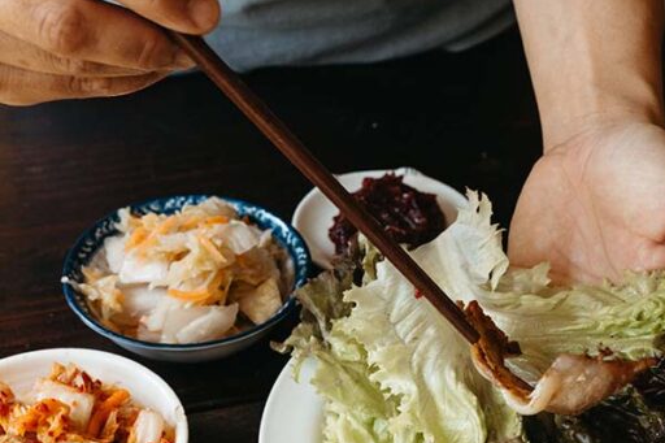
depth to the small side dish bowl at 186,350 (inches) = 28.9
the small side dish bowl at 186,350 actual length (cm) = 12.0
